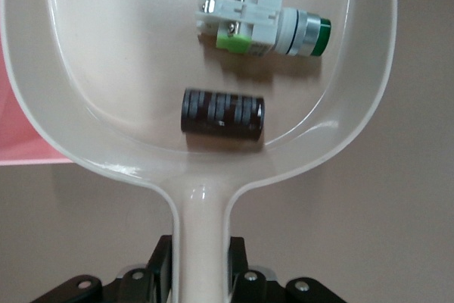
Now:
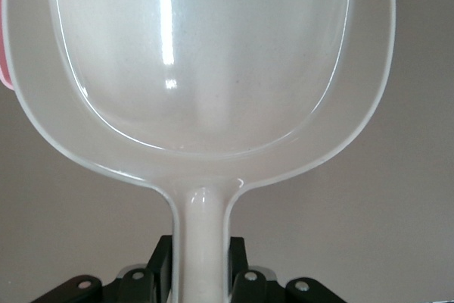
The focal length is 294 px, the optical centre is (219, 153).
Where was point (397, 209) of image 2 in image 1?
[410, 287]
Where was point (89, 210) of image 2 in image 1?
hidden
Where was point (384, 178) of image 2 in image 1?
[391, 252]
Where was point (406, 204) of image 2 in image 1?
[419, 281]
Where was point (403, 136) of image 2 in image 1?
[405, 206]
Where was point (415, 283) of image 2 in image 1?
out of view
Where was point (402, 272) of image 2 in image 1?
out of view
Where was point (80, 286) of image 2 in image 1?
on the gripper
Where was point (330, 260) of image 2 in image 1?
out of view
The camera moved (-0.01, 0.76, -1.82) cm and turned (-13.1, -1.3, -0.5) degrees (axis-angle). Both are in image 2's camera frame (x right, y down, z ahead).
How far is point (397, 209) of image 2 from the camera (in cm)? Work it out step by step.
In image 1: (410, 287)
Lens distortion: small
With the camera's turn undone = (410, 287) rotated by (13.1, 1.3, 0.5) degrees = (404, 215)
Shift in x = 404 - 397 = 7 px, too small to triangulate
Depth: about 49.5 cm
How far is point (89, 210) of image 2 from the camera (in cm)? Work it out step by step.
In image 1: hidden, so can't triangulate
Depth: about 47.0 cm
